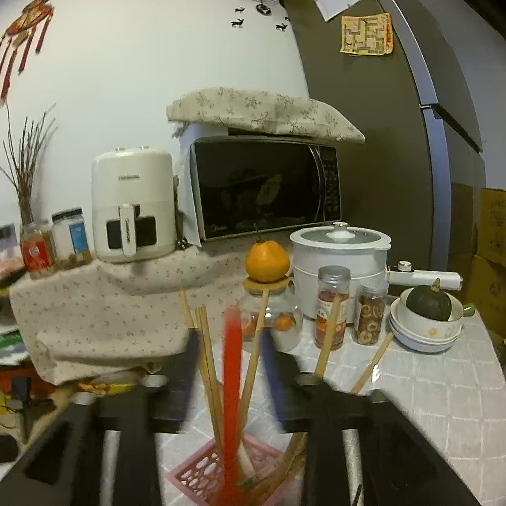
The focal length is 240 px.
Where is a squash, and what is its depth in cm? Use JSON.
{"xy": [267, 264], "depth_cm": 39.3}
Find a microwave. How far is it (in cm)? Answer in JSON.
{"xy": [252, 183], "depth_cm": 56.3}
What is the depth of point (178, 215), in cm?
65.5
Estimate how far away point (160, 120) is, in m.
0.710
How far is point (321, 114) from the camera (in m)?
0.551
